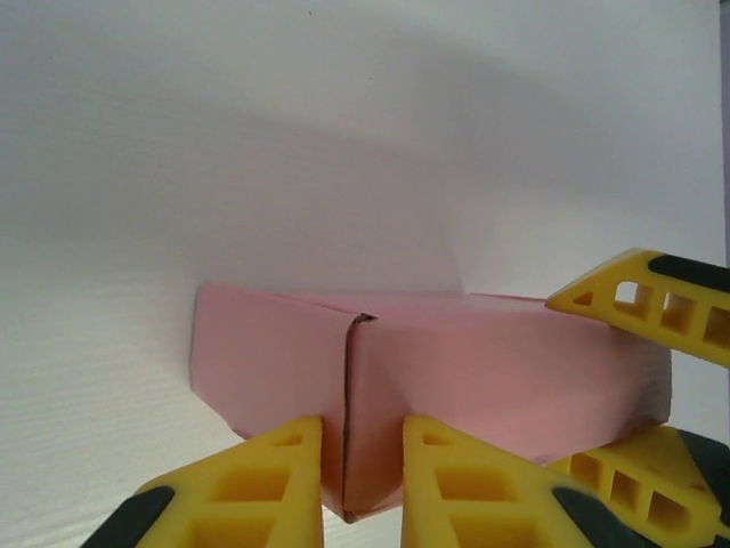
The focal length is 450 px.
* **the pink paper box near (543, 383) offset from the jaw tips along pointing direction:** 3.4 cm
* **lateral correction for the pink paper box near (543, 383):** right
